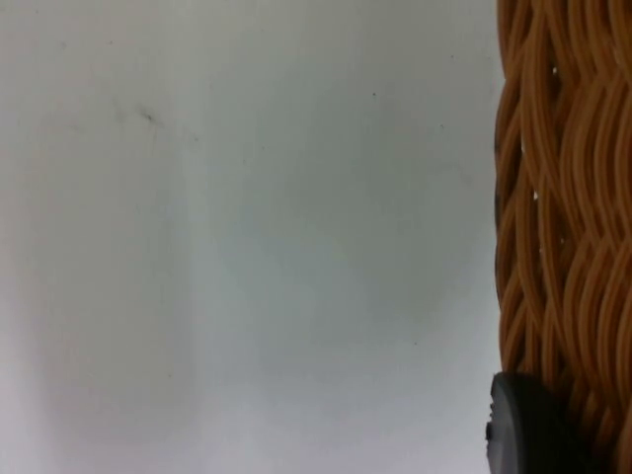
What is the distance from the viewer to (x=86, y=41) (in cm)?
21.3

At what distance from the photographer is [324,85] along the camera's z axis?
254 mm

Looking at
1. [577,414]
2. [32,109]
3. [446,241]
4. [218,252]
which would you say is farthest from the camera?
[446,241]

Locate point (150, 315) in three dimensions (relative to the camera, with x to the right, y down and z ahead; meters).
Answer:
(-0.064, 0.026, 0.230)

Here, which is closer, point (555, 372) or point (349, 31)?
point (555, 372)

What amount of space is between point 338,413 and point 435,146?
0.430 ft

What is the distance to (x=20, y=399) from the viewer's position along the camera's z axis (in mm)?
210

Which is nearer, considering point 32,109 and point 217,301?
point 32,109

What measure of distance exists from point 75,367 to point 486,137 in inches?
8.34

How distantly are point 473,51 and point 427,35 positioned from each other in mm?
29

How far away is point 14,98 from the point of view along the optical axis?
20.3 cm

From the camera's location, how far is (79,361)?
0.718 feet

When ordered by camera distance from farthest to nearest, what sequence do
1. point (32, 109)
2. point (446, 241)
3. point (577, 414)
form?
point (446, 241) → point (32, 109) → point (577, 414)

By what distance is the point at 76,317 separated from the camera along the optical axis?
217mm

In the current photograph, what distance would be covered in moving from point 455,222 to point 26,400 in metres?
0.199

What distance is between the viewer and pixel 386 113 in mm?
270

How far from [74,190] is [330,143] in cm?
10.3

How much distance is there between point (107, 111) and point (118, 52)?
2.1 centimetres

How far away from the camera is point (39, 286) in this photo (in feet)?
0.692

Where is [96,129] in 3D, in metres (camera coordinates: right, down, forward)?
(-0.079, -0.042, 0.216)

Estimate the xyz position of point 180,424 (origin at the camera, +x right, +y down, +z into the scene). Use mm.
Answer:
(-55, 69, 240)

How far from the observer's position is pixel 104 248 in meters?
0.220

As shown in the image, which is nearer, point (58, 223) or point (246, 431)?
point (58, 223)
